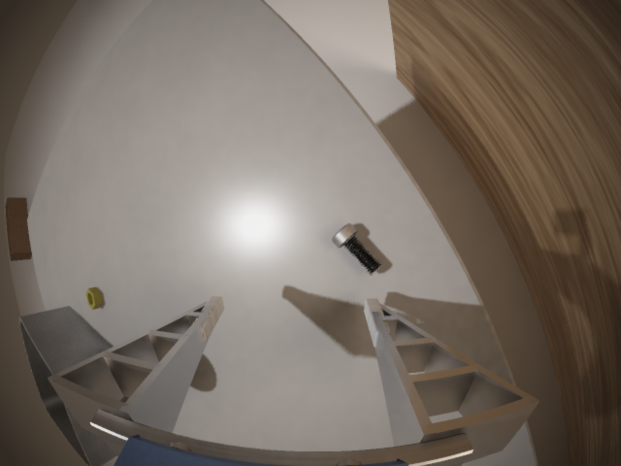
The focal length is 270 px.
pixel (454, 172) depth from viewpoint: 64.3cm
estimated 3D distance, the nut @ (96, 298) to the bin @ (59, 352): 7.2cm
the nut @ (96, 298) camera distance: 20.7cm
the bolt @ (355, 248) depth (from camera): 12.3cm
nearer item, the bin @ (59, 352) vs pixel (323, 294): pixel (323, 294)
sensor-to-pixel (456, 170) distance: 64.1cm
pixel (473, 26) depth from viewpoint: 23.7cm
